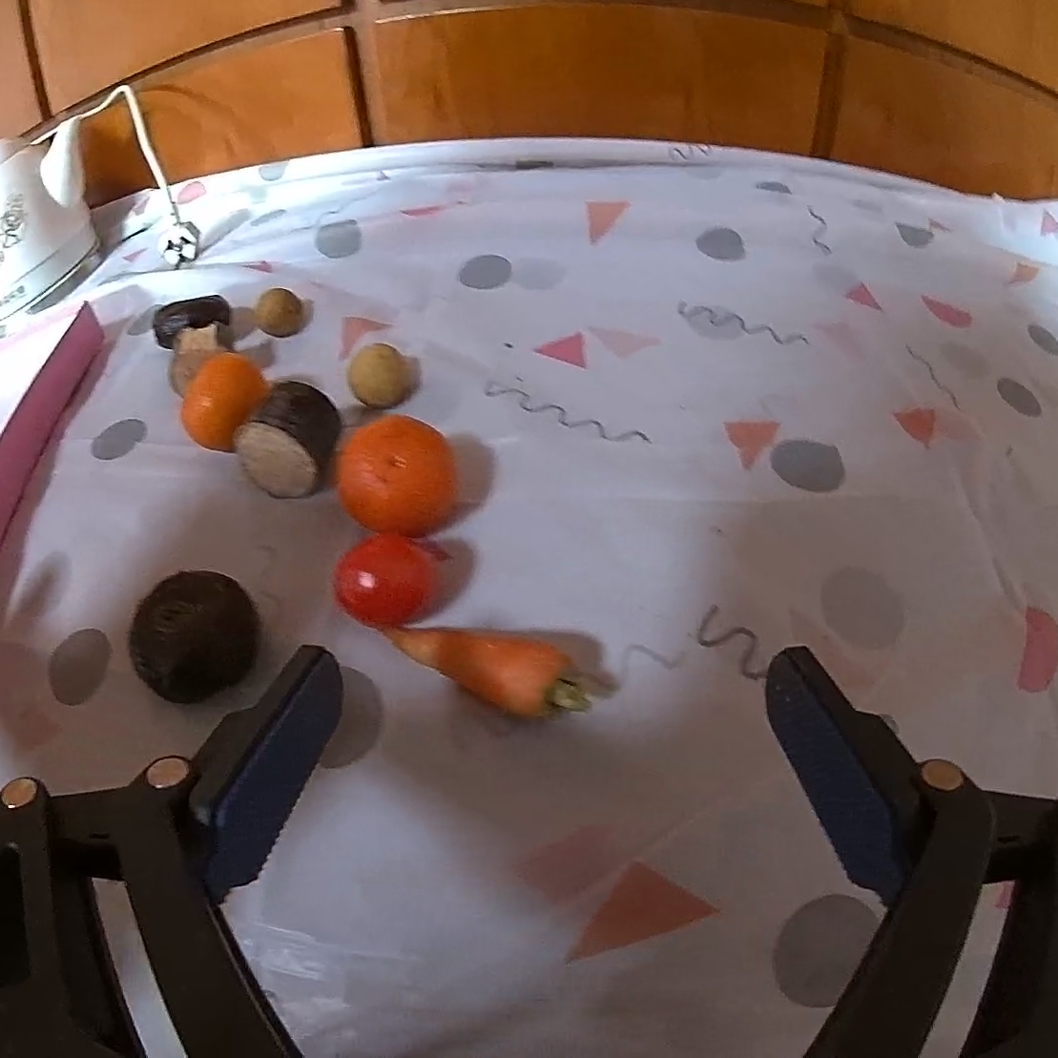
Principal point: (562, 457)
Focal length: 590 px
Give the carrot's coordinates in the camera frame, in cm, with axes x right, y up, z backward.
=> -0.9, -4.7, -13.9
